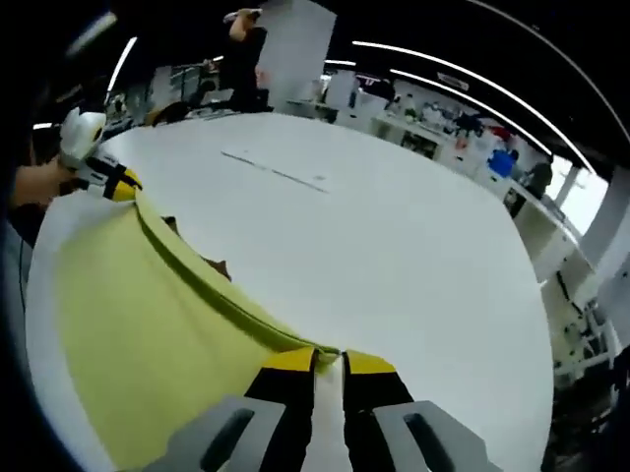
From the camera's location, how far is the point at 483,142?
1324mm

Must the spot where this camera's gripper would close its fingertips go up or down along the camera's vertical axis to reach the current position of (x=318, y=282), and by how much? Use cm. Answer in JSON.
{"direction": "up", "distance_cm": 3.1}

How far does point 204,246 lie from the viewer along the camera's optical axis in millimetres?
184

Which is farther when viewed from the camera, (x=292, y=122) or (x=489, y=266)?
(x=292, y=122)

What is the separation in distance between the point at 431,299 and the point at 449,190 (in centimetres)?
39.5

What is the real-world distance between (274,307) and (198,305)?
64 millimetres

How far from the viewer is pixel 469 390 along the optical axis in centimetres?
11.3

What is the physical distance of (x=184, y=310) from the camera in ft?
0.444

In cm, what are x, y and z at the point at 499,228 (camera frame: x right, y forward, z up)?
(40.0, 35.8, 5.8)

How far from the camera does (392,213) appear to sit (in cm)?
28.7

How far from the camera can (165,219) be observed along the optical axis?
20.2cm

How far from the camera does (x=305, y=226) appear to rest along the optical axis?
0.762 feet

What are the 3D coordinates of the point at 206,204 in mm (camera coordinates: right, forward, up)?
(-157, 236, 65)

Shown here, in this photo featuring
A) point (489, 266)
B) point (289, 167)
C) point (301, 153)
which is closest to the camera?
point (489, 266)

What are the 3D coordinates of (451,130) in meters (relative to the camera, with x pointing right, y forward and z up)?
(2.955, 3.651, 2.921)

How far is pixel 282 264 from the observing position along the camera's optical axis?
18.5cm

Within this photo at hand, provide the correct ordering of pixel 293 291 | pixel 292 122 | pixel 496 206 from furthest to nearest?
pixel 292 122 > pixel 496 206 > pixel 293 291

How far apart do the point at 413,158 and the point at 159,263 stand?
2.370ft

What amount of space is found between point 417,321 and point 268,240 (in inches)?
6.32

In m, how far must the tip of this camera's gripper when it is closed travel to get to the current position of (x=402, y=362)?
0.051

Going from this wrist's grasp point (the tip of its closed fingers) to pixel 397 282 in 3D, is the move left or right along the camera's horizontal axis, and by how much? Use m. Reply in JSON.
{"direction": "right", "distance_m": 0.056}

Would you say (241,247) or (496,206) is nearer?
(241,247)

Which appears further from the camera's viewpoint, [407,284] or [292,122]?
[292,122]

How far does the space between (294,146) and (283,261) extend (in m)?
0.390

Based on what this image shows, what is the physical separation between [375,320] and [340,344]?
36 millimetres

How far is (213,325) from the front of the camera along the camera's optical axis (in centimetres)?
13.3

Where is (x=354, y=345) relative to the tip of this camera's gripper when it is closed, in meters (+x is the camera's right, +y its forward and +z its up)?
(0.009, 0.012, -0.011)
